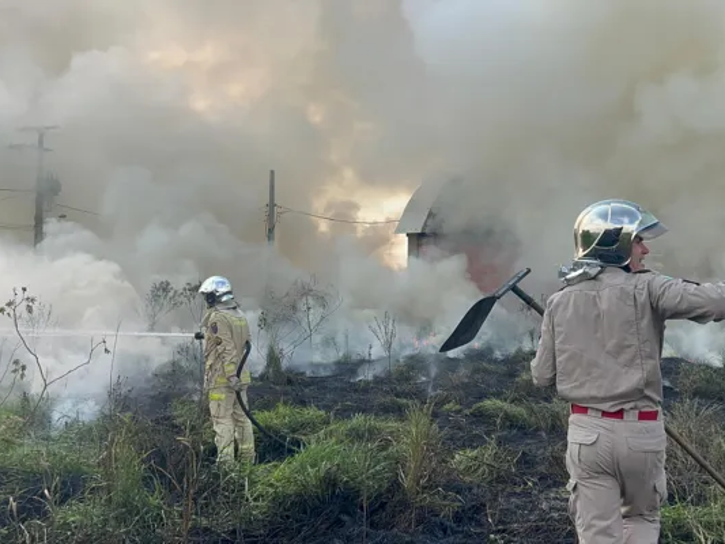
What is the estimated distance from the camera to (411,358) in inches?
463

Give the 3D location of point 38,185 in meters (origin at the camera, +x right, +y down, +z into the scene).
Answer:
(-5.57, -1.49, 11.76)

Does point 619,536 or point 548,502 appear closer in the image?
point 619,536

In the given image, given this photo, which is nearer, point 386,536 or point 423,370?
point 386,536

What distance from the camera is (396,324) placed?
13.7 metres

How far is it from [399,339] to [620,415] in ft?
34.3

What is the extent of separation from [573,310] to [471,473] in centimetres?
244

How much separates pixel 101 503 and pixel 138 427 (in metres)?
1.29

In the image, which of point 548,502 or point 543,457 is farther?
point 543,457

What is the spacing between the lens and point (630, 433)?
273 centimetres

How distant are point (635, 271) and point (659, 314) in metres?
0.26

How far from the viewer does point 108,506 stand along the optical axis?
3.91 metres

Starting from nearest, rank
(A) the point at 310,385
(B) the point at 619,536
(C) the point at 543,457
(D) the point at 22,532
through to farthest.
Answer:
1. (B) the point at 619,536
2. (D) the point at 22,532
3. (C) the point at 543,457
4. (A) the point at 310,385

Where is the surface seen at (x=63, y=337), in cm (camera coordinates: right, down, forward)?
(-475, 105, 1082)

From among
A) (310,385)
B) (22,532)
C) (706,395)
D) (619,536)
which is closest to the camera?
(619,536)

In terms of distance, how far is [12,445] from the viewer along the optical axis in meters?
4.95

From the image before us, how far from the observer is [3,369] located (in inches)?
355

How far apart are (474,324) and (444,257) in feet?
35.4

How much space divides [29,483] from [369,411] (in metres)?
3.98

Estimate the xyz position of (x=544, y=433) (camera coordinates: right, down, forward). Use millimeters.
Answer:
(1784, 1576, 6257)

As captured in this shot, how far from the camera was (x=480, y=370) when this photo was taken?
34.7 ft

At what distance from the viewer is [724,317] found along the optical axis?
2527 mm

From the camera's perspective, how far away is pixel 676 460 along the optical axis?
14.9 feet
